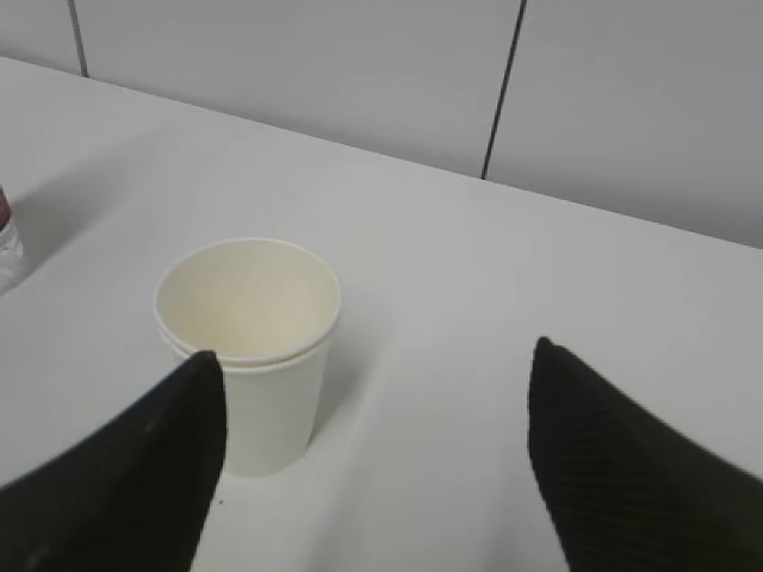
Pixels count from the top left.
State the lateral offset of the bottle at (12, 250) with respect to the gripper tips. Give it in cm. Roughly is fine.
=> Left 20 cm
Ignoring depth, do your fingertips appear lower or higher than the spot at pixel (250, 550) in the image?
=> Higher
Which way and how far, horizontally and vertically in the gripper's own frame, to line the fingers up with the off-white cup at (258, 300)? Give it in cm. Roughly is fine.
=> Left 5 cm; down 5 cm
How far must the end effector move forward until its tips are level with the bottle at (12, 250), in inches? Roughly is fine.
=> 8 in
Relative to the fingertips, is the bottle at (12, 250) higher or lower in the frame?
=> Higher
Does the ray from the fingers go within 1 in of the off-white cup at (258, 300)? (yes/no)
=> No
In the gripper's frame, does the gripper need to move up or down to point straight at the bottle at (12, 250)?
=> Down
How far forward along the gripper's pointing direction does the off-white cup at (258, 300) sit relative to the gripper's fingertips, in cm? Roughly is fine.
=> 14 cm
